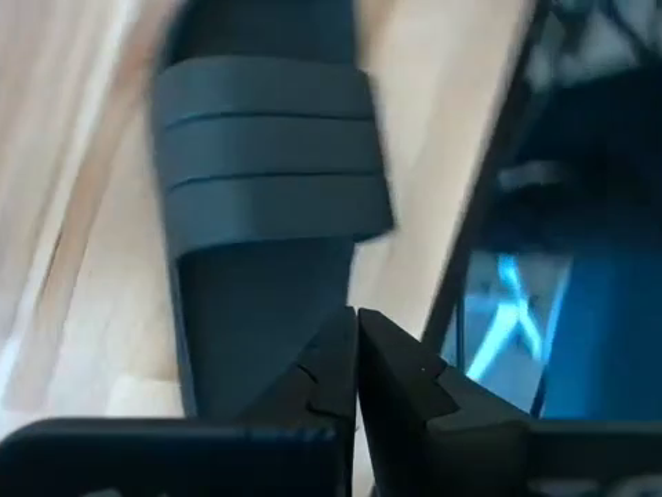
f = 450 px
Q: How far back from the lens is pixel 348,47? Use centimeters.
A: 24.3 cm.
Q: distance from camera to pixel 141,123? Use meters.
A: 0.207 m.
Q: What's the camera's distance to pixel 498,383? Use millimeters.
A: 365 mm.
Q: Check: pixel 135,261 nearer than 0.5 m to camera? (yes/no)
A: Yes.
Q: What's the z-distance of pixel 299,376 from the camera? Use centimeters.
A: 6.9 cm.
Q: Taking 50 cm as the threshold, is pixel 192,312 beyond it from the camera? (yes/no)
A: No.
